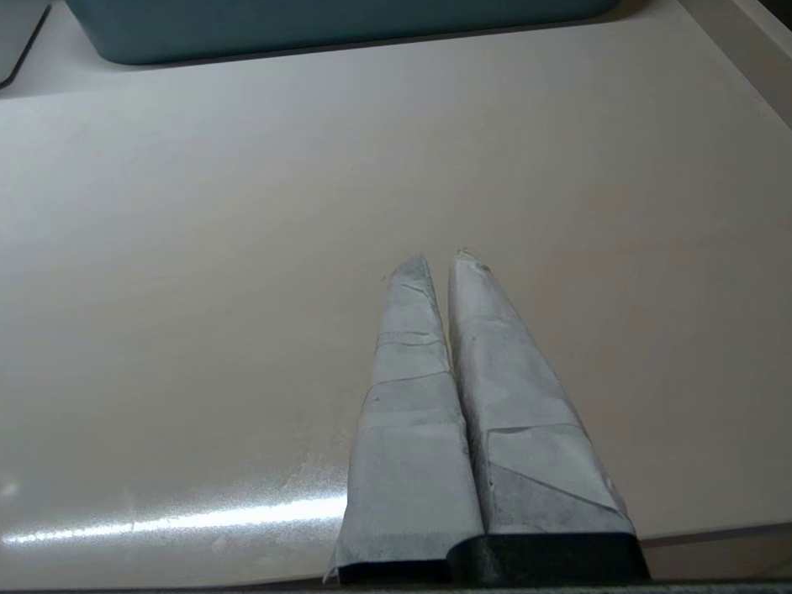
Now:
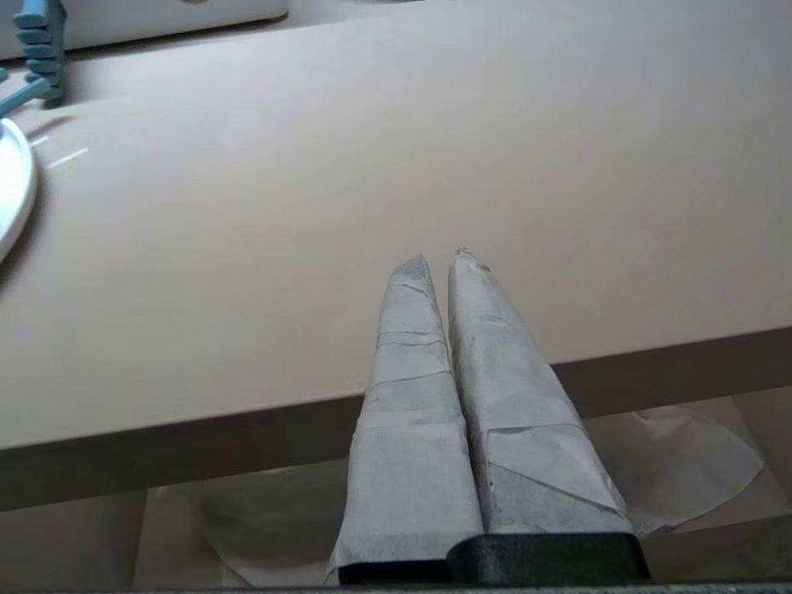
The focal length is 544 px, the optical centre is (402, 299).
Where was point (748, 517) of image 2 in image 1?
out of view
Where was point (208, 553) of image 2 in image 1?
out of view
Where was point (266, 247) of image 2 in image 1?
out of view
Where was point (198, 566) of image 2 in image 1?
out of view
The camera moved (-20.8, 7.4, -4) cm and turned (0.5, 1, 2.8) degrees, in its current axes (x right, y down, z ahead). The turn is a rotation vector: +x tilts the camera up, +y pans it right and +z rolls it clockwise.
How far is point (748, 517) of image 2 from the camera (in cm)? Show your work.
Same point in image 1: out of view, so can't triangulate
Depth ≈ 57.4 cm
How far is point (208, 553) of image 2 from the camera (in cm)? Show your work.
Same point in image 1: out of view, so can't triangulate
Depth ≈ 64.0 cm
